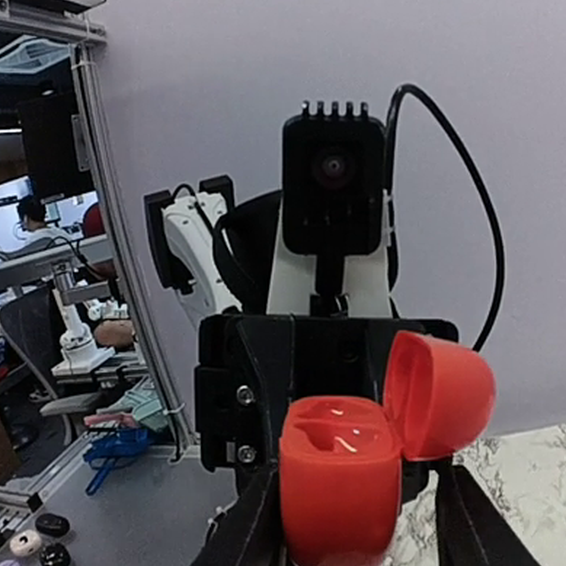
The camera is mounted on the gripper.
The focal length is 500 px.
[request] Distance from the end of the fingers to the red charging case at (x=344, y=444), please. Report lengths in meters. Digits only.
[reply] 0.020
